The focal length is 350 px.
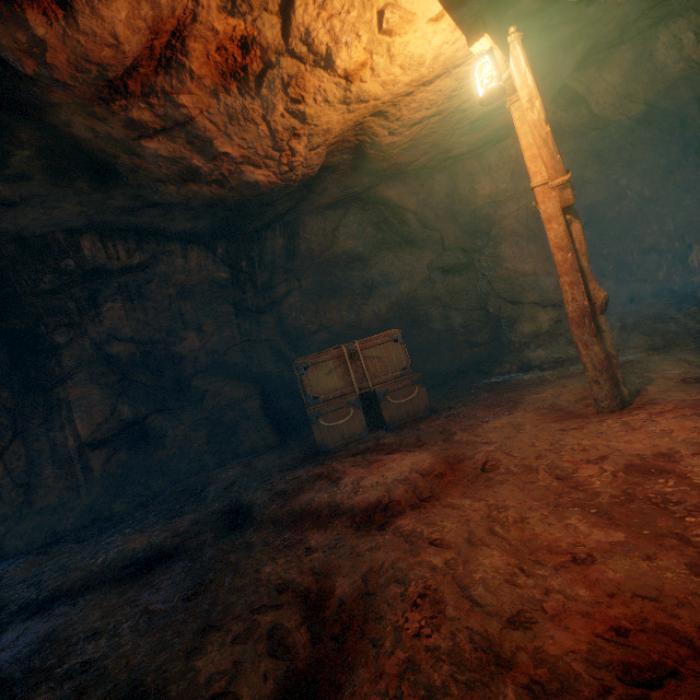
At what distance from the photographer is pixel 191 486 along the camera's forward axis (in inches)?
267

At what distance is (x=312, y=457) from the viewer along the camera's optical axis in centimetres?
625

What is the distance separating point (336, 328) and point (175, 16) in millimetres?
7543

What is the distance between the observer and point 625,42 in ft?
19.3

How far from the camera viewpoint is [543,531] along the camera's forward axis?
2484mm

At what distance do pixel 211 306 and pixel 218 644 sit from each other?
830 centimetres

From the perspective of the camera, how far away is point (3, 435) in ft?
19.4

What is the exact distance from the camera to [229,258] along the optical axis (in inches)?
337

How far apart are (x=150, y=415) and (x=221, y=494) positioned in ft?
10.6

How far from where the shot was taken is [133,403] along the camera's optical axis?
7605 mm

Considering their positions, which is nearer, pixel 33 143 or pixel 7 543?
pixel 33 143

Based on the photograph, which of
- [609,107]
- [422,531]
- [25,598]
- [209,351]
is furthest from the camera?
[209,351]

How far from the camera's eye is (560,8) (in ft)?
13.2

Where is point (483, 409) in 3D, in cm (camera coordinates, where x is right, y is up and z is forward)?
(227, -101, 592)

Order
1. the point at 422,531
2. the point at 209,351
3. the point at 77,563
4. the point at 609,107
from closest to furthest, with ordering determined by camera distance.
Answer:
1. the point at 422,531
2. the point at 77,563
3. the point at 609,107
4. the point at 209,351

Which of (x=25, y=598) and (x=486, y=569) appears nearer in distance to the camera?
(x=486, y=569)

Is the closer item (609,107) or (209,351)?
(609,107)

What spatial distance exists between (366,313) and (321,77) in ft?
21.1

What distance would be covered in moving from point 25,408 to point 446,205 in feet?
33.1

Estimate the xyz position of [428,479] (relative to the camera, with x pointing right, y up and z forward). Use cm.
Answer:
(87, -145, 390)

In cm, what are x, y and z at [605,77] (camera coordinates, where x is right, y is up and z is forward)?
(469, 501, 643)

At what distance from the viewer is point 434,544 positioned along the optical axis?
2.59 meters

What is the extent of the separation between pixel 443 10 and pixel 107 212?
231 inches
